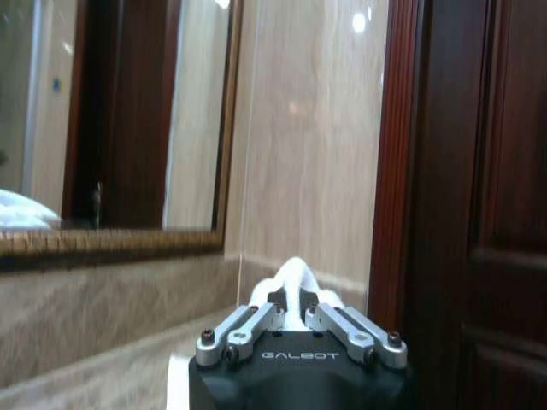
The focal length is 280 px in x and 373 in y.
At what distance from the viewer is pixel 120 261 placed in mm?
524

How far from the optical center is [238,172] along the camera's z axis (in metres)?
0.817

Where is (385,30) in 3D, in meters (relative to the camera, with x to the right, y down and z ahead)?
(0.263, -0.324, 0.670)

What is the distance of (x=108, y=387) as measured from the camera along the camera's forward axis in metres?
0.435

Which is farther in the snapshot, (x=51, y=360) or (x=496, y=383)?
(x=496, y=383)

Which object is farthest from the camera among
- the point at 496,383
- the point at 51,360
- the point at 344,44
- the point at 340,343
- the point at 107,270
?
the point at 344,44

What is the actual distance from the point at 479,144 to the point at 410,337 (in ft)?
1.216

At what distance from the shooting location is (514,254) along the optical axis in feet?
1.922

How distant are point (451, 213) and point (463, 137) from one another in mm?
135

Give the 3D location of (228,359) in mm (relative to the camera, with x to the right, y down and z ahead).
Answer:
(-21, 49, 123)

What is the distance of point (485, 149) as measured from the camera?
62.2 cm

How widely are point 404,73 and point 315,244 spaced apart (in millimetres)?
357

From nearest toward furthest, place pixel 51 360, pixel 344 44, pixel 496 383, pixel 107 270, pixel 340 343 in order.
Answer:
pixel 340 343, pixel 51 360, pixel 107 270, pixel 496 383, pixel 344 44

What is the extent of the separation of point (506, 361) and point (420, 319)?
0.167 metres

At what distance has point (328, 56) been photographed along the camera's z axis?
73.8 centimetres

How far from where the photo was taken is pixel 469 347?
24.17 inches

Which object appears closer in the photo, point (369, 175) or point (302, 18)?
point (369, 175)

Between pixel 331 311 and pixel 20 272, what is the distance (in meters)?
0.476

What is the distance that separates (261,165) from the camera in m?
0.816

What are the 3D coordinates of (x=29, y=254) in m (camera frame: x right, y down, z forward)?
(-0.365, 0.050, 0.410)

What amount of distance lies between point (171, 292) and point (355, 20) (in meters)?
0.666

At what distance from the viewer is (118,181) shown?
0.646 m
